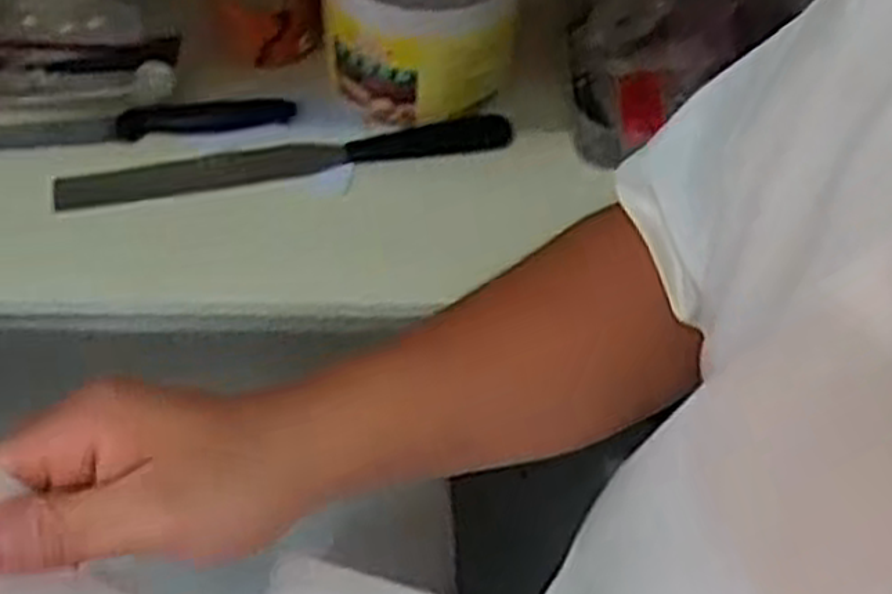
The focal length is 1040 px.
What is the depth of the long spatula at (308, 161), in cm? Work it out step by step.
Opposite edges: (52, 195), (512, 128)
Physical size ≈ 33.3 cm
Size in pixels = √((512 - 52)² + (195 - 128)²) = 465 px
Depth = focal length · physical size / size in pixels = 1040 · 33.3 / 465 = 74.5 cm
